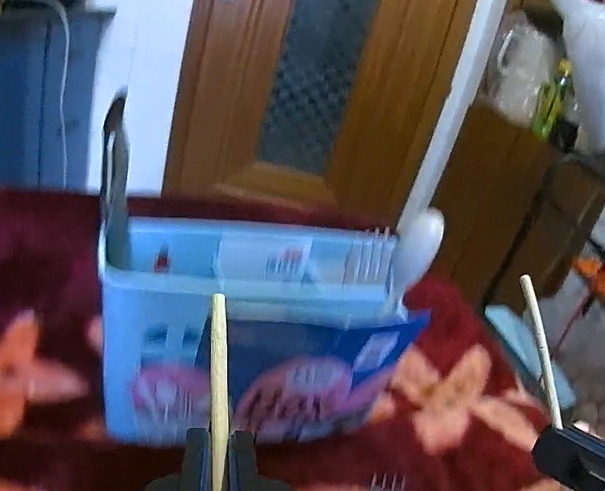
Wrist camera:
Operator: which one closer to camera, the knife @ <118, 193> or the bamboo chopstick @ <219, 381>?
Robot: the bamboo chopstick
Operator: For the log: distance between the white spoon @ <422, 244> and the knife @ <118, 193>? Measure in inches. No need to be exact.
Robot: 7 inches
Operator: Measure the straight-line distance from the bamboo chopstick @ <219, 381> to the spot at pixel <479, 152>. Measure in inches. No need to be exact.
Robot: 50 inches
